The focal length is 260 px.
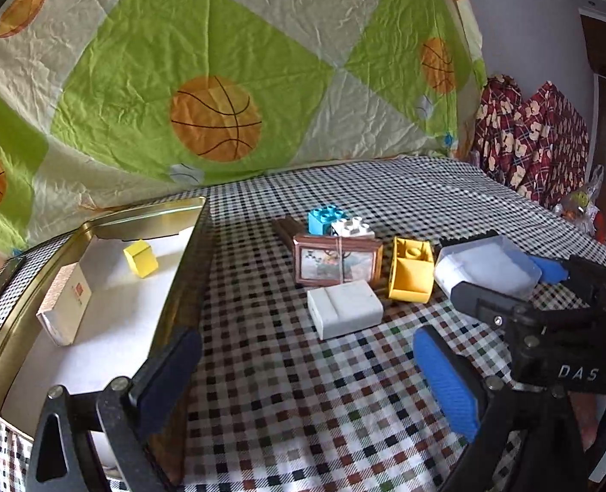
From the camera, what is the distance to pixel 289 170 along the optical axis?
1.663 ft

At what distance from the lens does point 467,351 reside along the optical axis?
0.505ft

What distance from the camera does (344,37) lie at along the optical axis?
15.27 inches

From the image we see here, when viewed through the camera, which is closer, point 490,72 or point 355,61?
point 355,61

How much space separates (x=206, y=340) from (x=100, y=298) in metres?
0.142

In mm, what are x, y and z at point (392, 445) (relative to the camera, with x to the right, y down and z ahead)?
(49, 110, 108)

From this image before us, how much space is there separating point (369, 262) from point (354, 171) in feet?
1.104

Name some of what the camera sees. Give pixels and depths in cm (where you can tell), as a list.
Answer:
- yellow block (140, 258): 23.0 cm
- pale carton (65, 303)
- blue brick (323, 217): 25.0 cm
- yellow brick (412, 275): 18.4 cm
- white box (344, 309): 17.7 cm
- gold tin (99, 226): 28.1 cm

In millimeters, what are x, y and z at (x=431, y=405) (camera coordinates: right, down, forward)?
(79, 97, 125)

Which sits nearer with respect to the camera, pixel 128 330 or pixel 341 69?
pixel 128 330

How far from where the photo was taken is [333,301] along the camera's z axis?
7.22 inches

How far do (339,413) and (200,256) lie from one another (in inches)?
6.93

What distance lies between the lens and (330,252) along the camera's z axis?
211 millimetres

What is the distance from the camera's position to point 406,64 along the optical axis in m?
0.460

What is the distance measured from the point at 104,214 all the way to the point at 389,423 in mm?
536

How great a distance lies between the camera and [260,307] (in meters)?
0.207

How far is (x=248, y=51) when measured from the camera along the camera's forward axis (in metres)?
0.345

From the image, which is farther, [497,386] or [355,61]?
[355,61]
